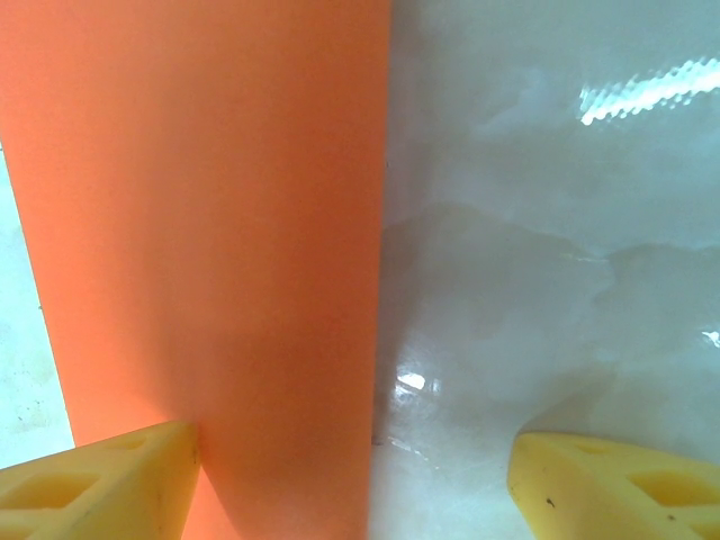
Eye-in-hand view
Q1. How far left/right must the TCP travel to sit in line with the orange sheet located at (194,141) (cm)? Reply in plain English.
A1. Estimate: 2.8 cm to the left.

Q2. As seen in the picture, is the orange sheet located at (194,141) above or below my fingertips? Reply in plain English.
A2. The orange sheet located at (194,141) appears above the fingertips in the picture.

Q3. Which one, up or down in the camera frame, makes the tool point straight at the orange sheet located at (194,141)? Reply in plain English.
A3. The answer is up.

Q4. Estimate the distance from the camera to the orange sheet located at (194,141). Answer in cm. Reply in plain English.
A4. Looks like 7.3 cm.

